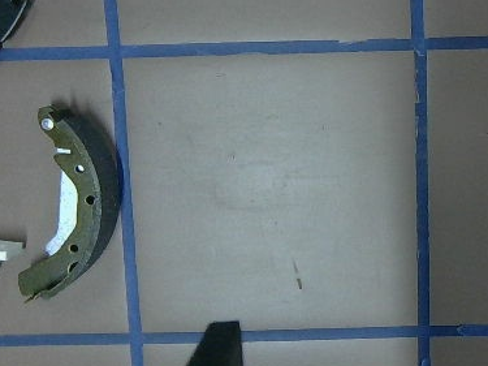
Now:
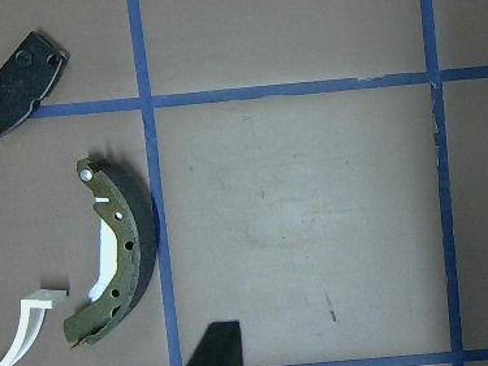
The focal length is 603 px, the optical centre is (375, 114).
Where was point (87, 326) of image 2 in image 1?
[43, 280]
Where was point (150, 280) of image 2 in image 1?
[111, 237]
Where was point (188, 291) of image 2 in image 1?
[150, 250]
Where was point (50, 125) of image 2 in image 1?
[10, 69]
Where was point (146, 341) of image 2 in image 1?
[104, 299]
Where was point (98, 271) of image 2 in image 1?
[57, 224]
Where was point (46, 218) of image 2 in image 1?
[4, 166]
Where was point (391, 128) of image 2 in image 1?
[370, 95]
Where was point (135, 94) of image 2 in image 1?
[104, 42]
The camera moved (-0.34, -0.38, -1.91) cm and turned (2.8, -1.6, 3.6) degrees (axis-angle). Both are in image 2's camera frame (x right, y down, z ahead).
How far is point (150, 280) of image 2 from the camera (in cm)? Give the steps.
Match in image 1: (111, 237)
Lens distortion: small
Corrected for the turn = (111, 237) rotated by (-2.8, 1.6, -3.6) degrees = (137, 282)
Parallax in x = 137 - 150 = -13 px
Pixels from centre = 137 - 375 = -238 px
Depth = (focal length × move right - pixels from centre × move ahead) / parallax = (603 × (-0.34) - (-238) × (-1.91)) / (-13) = (-205.02 - 454.58) / (-13) = -659.6 / (-13) = 50.7 cm
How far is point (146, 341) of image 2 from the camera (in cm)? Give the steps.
Match in image 1: (104, 299)
Lens distortion: small
Corrected for the turn = (104, 299) rotated by (-2.8, 1.6, -3.6) degrees = (133, 346)
Parallax in x = 133 - 146 = -13 px
Pixels from centre = 133 - 375 = -242 px
Depth = (focal length × move right - pixels from centre × move ahead) / parallax = (603 × (-0.34) - (-242) × (-1.91)) / (-13) = (-205.02 - 462.22) / (-13) = -667.24 / (-13) = 51.3 cm
